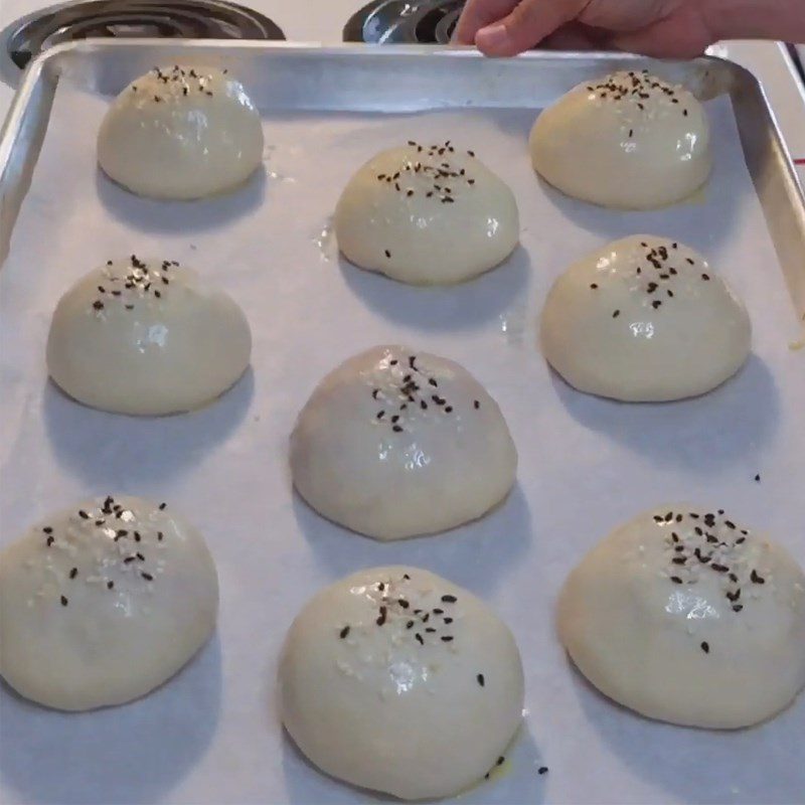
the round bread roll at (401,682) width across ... 8.8 cm
